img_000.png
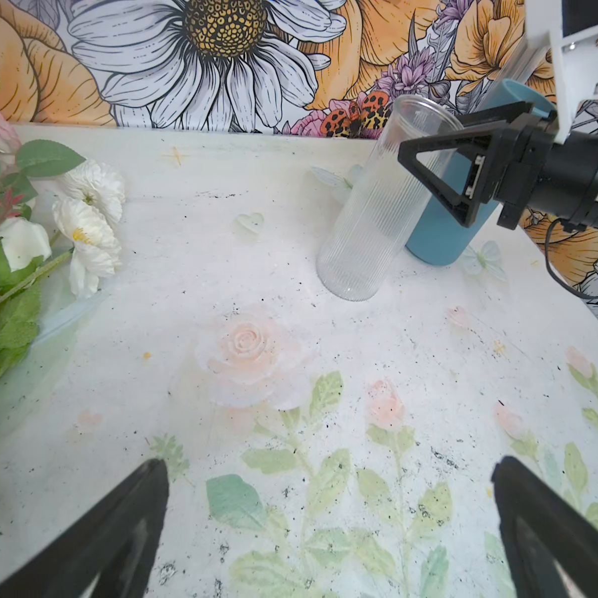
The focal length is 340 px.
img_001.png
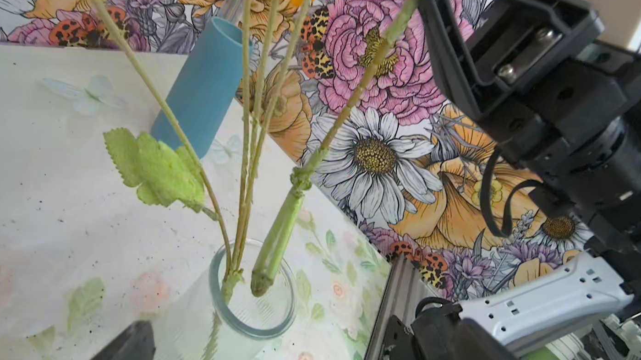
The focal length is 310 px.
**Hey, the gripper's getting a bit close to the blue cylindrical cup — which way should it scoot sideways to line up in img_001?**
left

